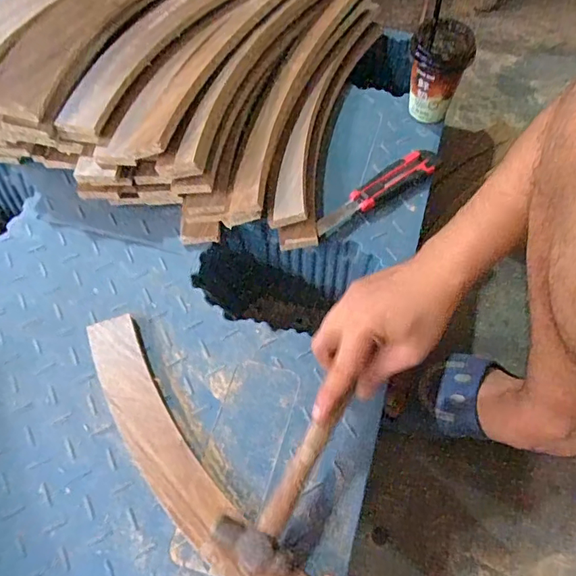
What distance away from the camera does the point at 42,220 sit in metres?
0.64

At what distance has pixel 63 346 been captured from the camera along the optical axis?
0.56 metres

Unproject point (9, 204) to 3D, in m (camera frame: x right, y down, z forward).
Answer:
(-0.372, -0.113, 0.716)

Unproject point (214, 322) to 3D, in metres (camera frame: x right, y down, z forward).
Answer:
(-0.076, 0.038, 0.554)

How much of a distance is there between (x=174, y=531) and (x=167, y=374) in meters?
0.15

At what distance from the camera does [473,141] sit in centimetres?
80.6

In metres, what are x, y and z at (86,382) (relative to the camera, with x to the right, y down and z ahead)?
(-0.203, 0.098, 0.536)

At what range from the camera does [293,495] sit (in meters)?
0.43

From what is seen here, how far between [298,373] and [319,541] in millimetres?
158

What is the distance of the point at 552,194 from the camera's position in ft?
0.94

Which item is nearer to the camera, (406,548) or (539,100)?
(406,548)

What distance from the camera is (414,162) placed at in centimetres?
62.4

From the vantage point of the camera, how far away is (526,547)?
0.54 metres

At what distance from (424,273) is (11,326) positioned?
0.44 metres

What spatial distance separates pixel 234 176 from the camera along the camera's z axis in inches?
23.28

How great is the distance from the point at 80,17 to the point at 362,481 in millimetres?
622

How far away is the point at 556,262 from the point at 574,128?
0.10 metres

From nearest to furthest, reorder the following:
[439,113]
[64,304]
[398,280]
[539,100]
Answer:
[398,280] → [64,304] → [439,113] → [539,100]

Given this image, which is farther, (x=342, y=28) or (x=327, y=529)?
(x=342, y=28)

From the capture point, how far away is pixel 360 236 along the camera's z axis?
59.5 cm

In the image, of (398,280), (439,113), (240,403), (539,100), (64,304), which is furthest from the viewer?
(539,100)

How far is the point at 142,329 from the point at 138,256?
9.7 cm

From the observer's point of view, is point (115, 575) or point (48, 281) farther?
point (48, 281)
